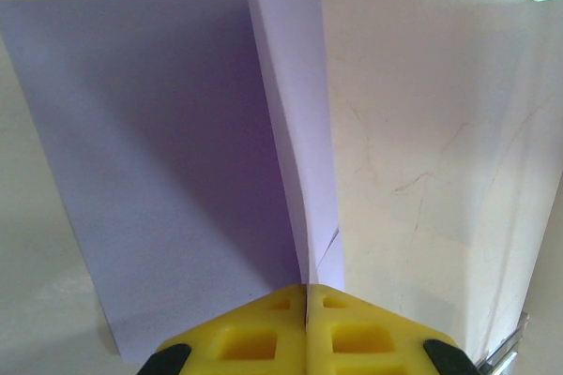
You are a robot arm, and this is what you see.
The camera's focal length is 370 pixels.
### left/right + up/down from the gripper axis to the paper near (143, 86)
4.4 cm to the left, then 4.9 cm up.

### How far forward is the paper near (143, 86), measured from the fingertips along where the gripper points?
2.7 cm.

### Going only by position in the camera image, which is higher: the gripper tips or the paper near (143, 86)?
The paper near (143, 86).

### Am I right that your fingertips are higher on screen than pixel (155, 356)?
Yes.

